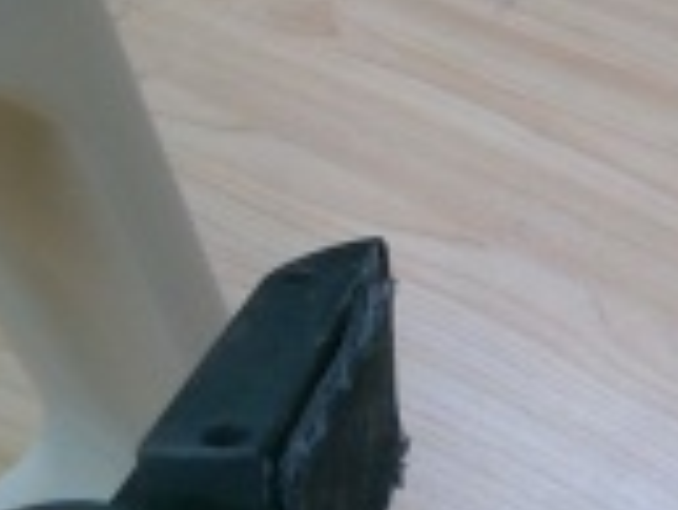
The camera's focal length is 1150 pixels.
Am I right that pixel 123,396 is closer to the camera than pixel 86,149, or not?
no
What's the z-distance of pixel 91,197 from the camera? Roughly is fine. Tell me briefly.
Approximately 18cm.
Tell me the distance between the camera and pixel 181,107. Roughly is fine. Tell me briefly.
About 45cm from the camera.
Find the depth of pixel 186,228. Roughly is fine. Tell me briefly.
Somewhere near 20cm.
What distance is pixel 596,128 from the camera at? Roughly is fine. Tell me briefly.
Roughly 40cm from the viewpoint.
